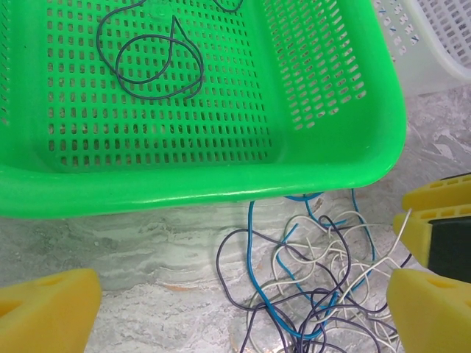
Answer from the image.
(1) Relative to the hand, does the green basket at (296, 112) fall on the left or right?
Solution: Right.
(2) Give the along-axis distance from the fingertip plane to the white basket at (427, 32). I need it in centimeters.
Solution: 18.3 cm.
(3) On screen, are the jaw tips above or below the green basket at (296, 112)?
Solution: Below.
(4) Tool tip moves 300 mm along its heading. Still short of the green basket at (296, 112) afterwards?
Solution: No.
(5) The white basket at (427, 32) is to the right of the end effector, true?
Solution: Yes.
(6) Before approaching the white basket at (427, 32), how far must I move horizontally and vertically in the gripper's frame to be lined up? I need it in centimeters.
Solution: Right: 14.4 cm, up: 7.7 cm.
